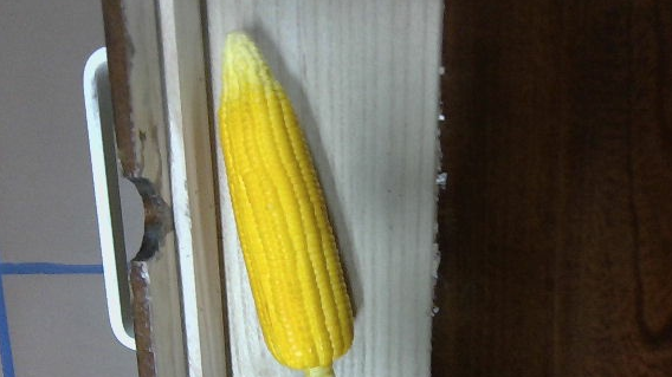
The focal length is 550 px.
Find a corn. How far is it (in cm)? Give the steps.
Pixel: (288, 242)
Endpoints: (236, 219), (323, 198)
Apparent size = sqrt((323 - 236)**2 + (219 - 198)**2) = 89 px
Physical size ~ 4.7 cm
Depth = focal length * physical size / apparent size = 550 * 4.7 / 89 = 29.0 cm
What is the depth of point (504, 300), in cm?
24.1
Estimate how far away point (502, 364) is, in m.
0.247
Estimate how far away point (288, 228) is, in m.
0.281
